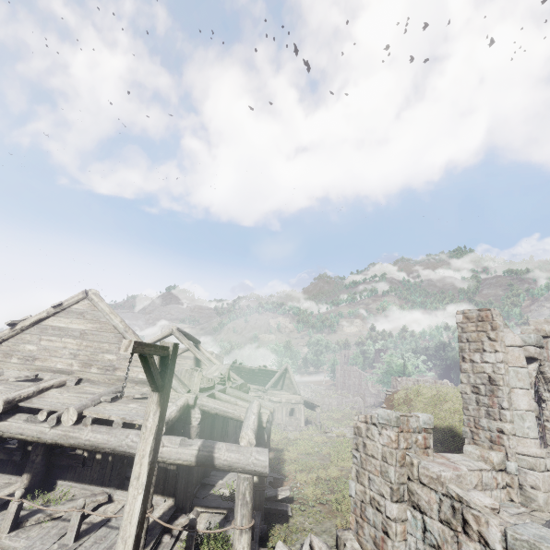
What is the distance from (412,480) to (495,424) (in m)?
4.52

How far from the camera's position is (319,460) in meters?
14.2

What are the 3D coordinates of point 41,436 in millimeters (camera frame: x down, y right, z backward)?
(4072, -5866, -7188)

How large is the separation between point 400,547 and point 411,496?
0.93 metres

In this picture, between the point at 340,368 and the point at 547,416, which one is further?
the point at 340,368

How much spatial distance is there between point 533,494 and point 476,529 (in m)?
4.66

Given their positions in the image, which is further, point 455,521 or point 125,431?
point 125,431

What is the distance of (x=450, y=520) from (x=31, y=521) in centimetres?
933

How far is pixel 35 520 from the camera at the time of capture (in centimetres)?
693

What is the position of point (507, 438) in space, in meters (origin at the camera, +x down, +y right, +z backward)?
(4.74, 6.64, -8.58)

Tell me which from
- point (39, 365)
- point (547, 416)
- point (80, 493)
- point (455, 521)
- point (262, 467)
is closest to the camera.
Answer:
point (455, 521)

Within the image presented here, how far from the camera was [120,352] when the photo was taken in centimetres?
1016

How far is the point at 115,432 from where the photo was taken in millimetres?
7340

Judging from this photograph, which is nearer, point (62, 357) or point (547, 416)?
point (62, 357)

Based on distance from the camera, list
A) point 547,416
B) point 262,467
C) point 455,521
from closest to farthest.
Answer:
point 455,521, point 262,467, point 547,416

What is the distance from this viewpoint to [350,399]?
56.4 metres

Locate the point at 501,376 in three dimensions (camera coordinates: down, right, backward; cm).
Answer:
(310, 684, -909)

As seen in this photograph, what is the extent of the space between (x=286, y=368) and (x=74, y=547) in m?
31.3

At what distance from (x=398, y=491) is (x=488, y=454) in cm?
412

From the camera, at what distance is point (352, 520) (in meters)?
6.85

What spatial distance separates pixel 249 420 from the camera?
26.5ft

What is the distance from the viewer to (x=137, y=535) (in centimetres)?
473

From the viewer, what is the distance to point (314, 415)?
40.3 m
